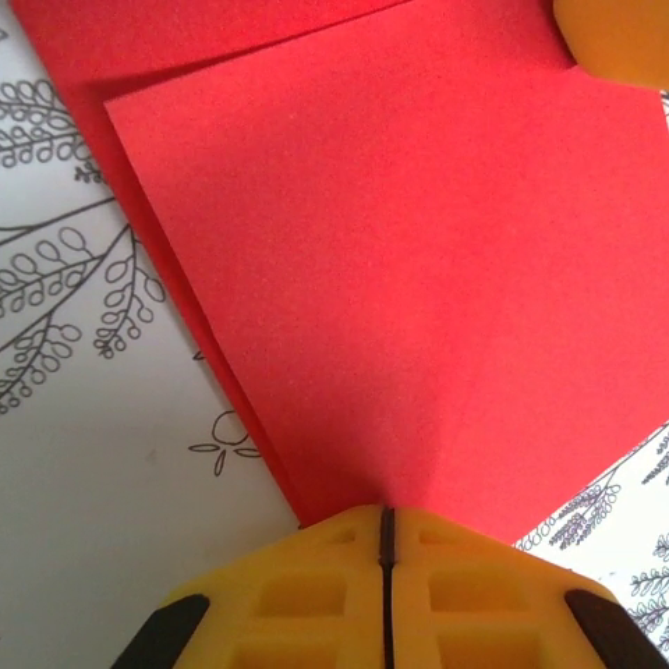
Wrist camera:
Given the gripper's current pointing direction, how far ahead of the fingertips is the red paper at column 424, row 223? ~1.7 centimetres
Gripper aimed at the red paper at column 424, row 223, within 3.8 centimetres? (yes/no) No
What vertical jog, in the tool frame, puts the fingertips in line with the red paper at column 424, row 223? Up 5.0 centimetres
